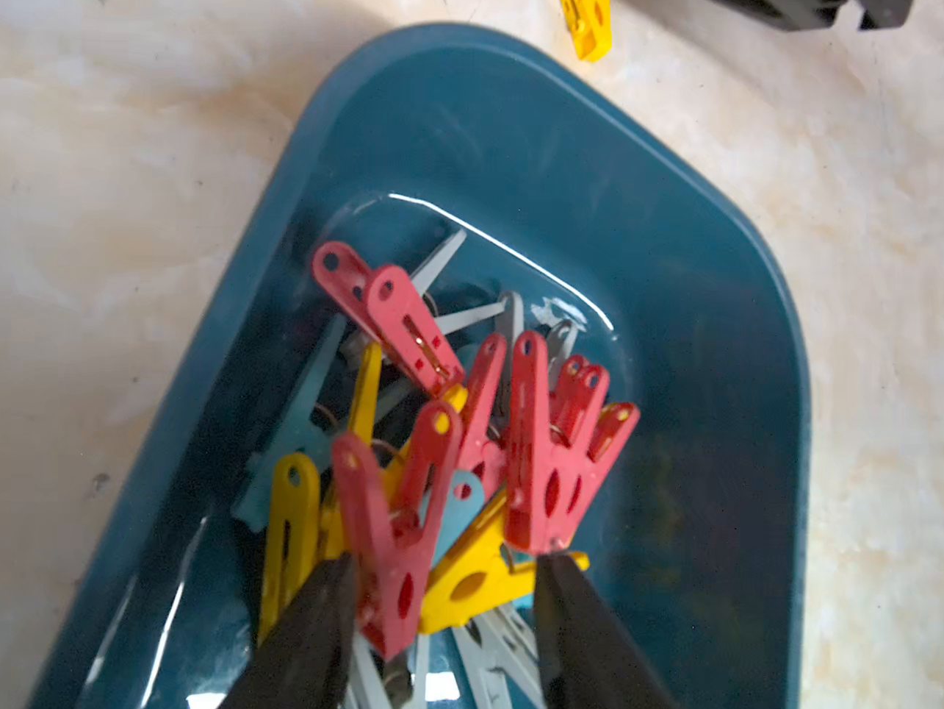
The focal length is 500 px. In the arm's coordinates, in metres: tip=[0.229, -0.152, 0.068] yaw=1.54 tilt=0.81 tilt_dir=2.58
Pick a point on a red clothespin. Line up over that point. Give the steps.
Red clothespin: pixel (391, 555)
Where the gripper would land: (400, 557)
Gap right in the image ≈ -0.002 m
Gap up in the image ≈ 0.001 m
Image right, in the arm's axes = (cos(yaw), sin(yaw)) = (cos(1.54), sin(1.54)) = (0.031, 1.000)
Image up, in the arm's axes = (-sin(yaw), cos(yaw)) = (-1.000, 0.031)
Move = gap right × image right + gap up × image up = -0.002 × (0.031, 1.000) + 0.001 × (-1.000, 0.031) = (-0.001, -0.002) m
Goal = tip + move = (0.229, -0.152) + (-0.001, -0.002) = (0.228, -0.154) m
Length of the move = √((-0.001)² + (-0.002)²) = 0.002 m
Lined up to begin with (within 0.02 m)? 0.002 < 0.02, so yes
